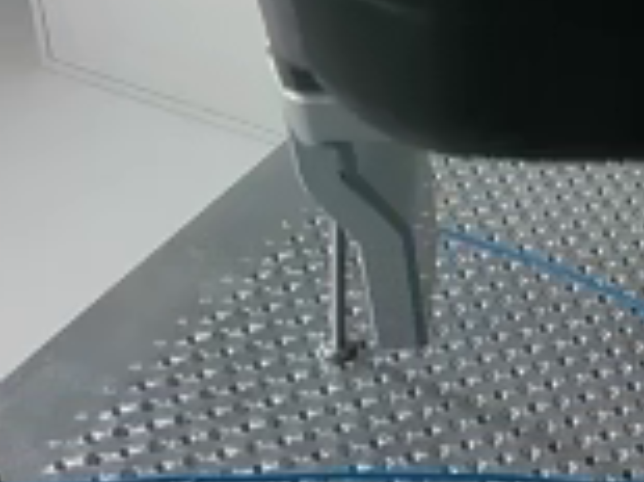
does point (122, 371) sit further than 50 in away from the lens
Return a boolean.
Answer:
false
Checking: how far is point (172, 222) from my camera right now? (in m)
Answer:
about 1.894 m
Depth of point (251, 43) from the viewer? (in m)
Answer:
about 1.945 m
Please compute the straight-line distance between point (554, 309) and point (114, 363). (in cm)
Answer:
about 23.7 cm
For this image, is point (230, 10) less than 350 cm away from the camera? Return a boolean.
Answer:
true
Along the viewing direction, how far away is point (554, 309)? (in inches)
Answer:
about 27.8 in
